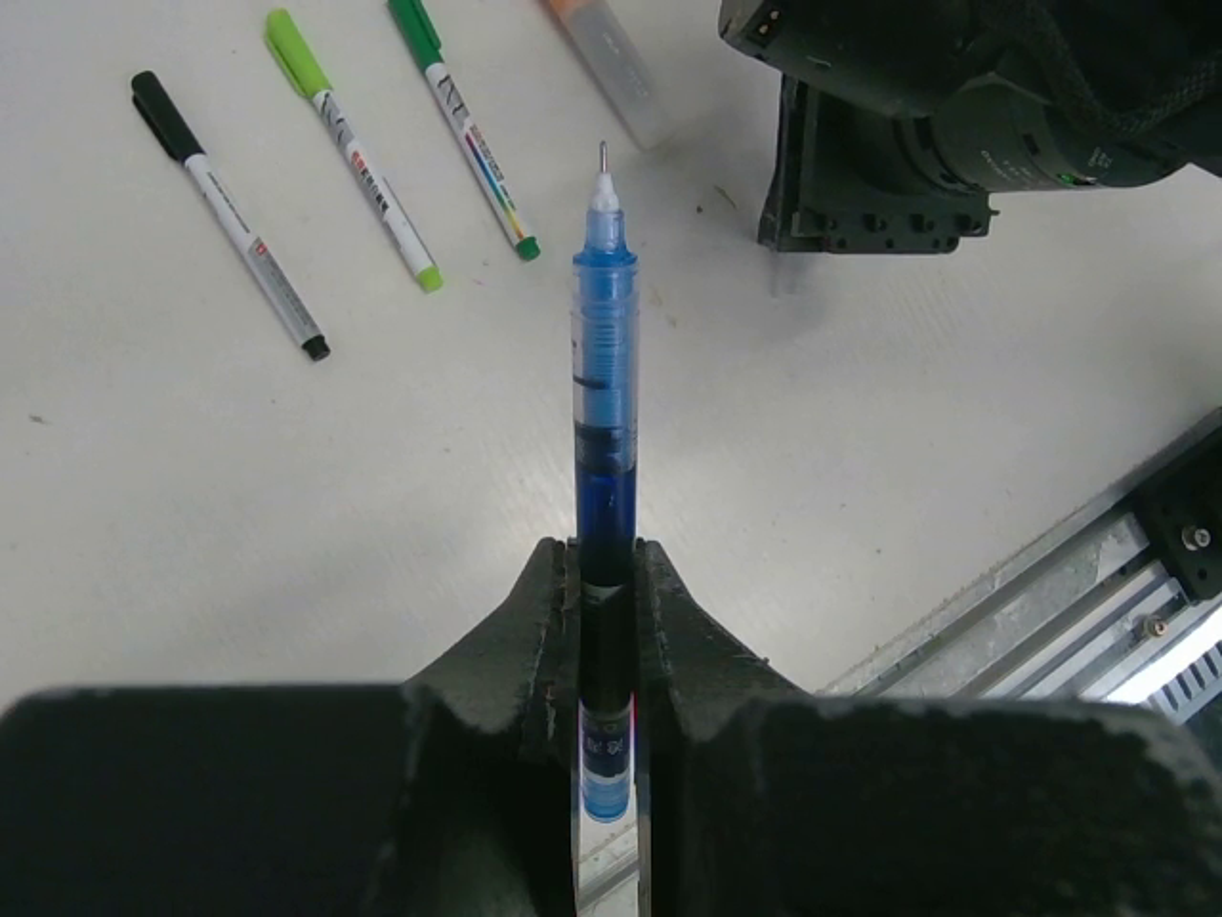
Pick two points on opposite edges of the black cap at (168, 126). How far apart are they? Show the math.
Physical size: about 4.0 cm
Edges: (135, 75), (188, 157)
Size in the image = sqrt((188 - 135)^2 + (157 - 75)^2) = 98 px
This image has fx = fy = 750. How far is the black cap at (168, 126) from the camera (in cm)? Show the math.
Distance from the camera = focal length * physical size / size in the image = 750 * 4.0 / 98 = 30.6 cm
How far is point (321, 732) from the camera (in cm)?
3.3
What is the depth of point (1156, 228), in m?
0.433
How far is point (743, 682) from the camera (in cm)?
7.9
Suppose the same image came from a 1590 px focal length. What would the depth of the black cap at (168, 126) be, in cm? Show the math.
Distance from the camera = focal length * physical size / size in the image = 1590 * 4.0 / 98 = 64.9 cm
